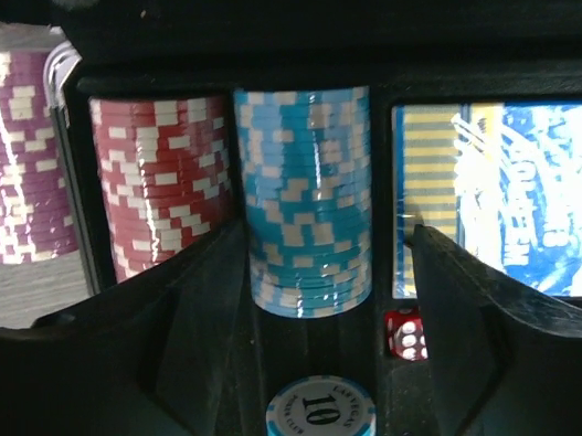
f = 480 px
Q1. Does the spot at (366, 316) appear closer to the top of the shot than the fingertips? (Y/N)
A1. N

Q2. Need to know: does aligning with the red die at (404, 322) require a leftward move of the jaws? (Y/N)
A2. N

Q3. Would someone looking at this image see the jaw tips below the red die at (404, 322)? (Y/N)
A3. N

